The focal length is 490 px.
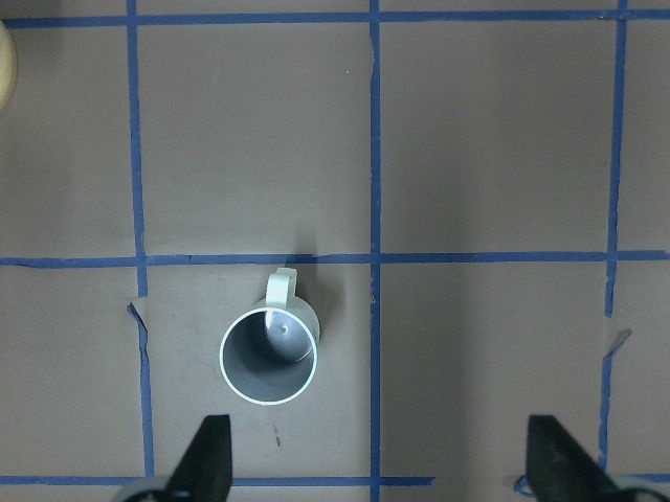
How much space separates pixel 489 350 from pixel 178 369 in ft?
1.065

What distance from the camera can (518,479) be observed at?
515 mm

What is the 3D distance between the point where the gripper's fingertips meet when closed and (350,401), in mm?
363

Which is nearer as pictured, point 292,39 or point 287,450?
point 292,39

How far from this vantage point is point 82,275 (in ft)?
1.644

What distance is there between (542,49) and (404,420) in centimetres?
40.2

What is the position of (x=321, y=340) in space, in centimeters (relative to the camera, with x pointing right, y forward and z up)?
(-1.6, 50.5, -9.1)

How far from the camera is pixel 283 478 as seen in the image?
0.518 metres

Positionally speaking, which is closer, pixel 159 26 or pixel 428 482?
pixel 159 26

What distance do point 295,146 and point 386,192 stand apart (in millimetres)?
103

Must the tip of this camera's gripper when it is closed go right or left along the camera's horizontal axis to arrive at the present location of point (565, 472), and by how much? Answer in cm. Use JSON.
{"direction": "right", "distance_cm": 4.4}

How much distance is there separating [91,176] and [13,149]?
0.277 feet

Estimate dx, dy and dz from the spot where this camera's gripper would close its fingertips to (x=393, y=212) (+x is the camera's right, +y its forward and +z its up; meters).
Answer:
(0.044, 0.333, 0.098)

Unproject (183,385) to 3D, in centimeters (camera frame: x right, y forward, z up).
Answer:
(-16.2, 51.0, -13.9)

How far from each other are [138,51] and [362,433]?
1.483 feet

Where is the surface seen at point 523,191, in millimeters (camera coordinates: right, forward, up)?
(188, 490, 62)

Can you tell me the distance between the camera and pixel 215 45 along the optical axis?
481mm

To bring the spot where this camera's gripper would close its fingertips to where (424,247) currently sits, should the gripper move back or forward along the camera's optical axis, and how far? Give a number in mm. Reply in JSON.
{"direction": "forward", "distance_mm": 335}

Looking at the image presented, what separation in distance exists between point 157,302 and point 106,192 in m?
0.123

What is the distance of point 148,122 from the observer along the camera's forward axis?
1.601ft

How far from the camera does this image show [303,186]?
0.492m

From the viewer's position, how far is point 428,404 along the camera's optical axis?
0.509 metres

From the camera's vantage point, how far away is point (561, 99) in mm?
482

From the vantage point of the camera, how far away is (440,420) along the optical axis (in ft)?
1.675

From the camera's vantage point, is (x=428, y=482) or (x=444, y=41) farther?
(x=428, y=482)
